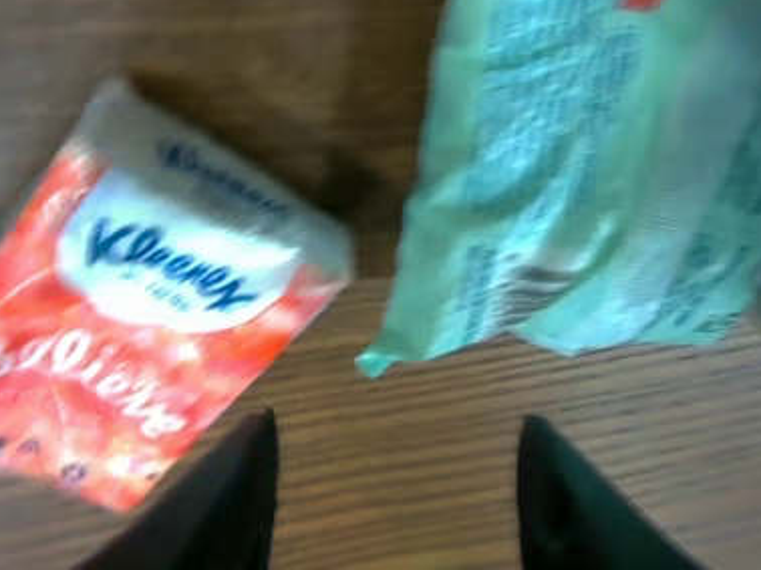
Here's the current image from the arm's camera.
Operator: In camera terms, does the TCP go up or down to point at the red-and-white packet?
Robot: Move up in the image.
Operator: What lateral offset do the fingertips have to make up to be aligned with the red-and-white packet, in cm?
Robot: Should be 3.7 centimetres left.
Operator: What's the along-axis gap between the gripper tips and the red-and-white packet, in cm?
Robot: Something like 1.9 centimetres.
